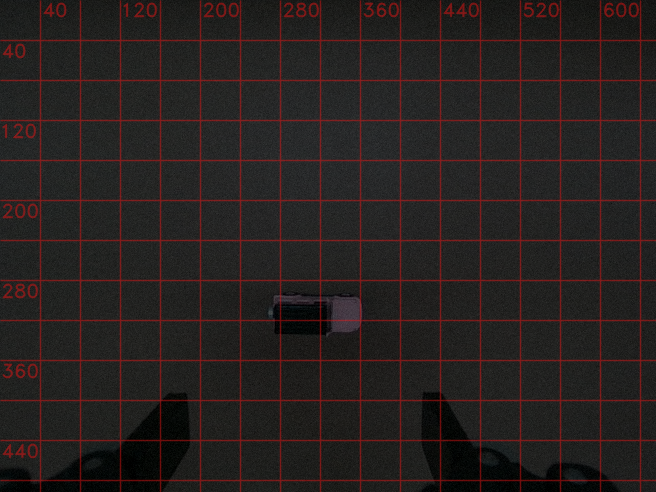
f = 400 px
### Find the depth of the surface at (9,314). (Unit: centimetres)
58.9 cm

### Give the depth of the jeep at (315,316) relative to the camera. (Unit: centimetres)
53.9 cm

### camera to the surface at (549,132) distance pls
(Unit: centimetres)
56.6 cm

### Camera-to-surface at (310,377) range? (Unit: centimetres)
59.9 cm

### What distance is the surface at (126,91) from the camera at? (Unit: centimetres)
55.9 cm

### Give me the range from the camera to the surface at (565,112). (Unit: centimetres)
56.3 cm

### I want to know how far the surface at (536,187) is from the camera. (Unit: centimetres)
57.3 cm

